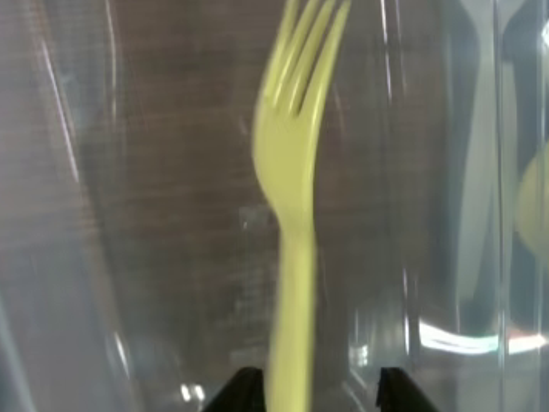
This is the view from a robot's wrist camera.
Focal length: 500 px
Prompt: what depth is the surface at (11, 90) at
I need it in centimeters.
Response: 16.9 cm

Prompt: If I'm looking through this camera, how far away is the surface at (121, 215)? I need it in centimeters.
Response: 18.2 cm

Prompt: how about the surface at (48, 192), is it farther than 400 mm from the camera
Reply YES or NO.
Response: NO

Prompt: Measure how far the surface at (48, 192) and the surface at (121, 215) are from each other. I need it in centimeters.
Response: 2.4 cm

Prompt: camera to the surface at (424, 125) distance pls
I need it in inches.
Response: 7.3 in

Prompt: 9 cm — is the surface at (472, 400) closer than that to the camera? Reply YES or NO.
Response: NO

